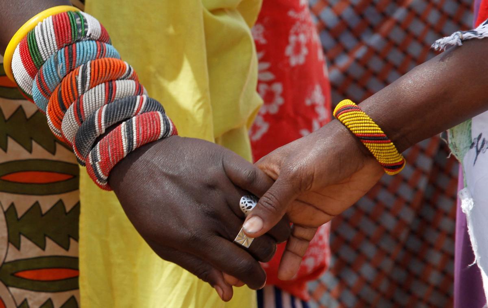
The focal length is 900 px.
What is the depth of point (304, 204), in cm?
80.2
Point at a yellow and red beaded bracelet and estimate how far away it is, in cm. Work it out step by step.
Location: (370, 136)
Endpoints: (339, 103), (401, 169)
Size in pixels = sqrt((401 - 339)^2 + (169 - 103)^2) = 91 px
Real size: about 7.4 cm
Distance from the camera = focal length * real size / size in pixels = 900 * 7.4 / 91 = 73.2 cm
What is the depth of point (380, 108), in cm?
73.3
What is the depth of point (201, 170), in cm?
72.8
